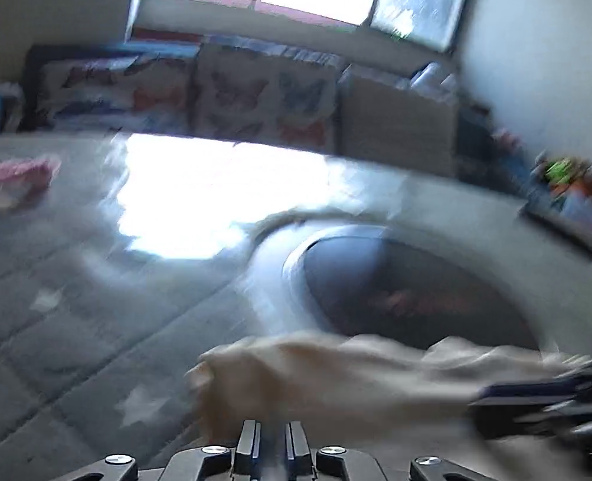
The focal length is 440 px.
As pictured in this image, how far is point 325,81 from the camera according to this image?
5.976 feet

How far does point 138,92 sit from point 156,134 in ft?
0.669

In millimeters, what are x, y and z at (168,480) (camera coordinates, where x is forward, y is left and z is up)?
(78, 26, -49)

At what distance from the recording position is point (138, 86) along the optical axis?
5.173 feet

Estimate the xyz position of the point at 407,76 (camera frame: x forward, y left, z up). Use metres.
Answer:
(2.732, -0.737, 1.117)

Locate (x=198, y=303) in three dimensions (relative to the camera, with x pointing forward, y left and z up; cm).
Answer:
(26.7, 6.1, -3.9)

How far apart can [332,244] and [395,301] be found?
0.089 meters

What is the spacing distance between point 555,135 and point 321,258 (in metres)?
2.246

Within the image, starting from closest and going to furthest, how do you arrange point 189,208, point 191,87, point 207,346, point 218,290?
point 207,346 → point 218,290 → point 189,208 → point 191,87

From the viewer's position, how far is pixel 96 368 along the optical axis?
19.9 cm

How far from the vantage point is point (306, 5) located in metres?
2.526

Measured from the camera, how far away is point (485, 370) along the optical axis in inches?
9.50

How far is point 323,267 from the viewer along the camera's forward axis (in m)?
0.354

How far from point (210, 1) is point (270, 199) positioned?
2308 millimetres

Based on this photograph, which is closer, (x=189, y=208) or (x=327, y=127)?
(x=189, y=208)

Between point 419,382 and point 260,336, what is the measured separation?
97mm

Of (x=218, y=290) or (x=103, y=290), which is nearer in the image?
(x=103, y=290)

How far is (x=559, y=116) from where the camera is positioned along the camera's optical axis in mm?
1997

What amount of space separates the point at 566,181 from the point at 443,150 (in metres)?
0.635

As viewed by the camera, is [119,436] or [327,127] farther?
[327,127]

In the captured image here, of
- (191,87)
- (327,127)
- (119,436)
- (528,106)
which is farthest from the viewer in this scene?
(528,106)

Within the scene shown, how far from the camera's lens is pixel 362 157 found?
6.342ft

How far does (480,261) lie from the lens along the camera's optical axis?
456mm
